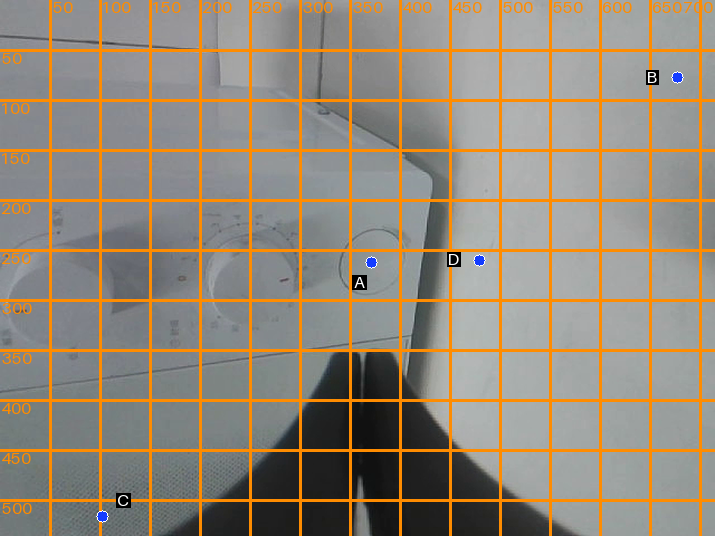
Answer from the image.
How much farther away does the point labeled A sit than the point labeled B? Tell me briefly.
Just about 113 millimeters.
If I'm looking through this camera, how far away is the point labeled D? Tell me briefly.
Roughly 270 millimeters from the viewpoint.
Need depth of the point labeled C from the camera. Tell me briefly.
Roughly 279 millimeters.
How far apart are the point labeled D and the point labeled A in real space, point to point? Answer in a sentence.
I'd say 53 millimeters.
